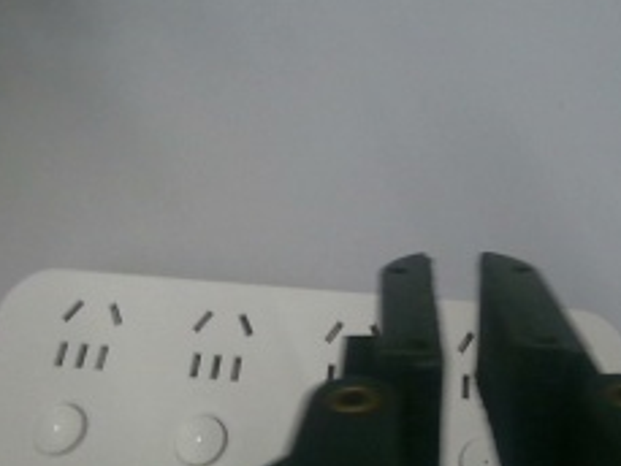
[INFO] the surface at (416, 310) to the power strip at pixel (155, 375) straight line: 12.2 centimeters
[INFO] the power strip at pixel (155, 375) distance from lens: 18.7 centimeters
[INFO] nearer the camera, the surface at (367, 226) or the surface at (416, 310): the surface at (416, 310)
[INFO] camera range gap the surface at (1, 55) over the surface at (188, 191): 4.1 centimeters
[INFO] depth to the surface at (23, 115): 27.8 centimeters
[INFO] real distance the surface at (367, 226) to the surface at (1, 55): 18.9 centimeters
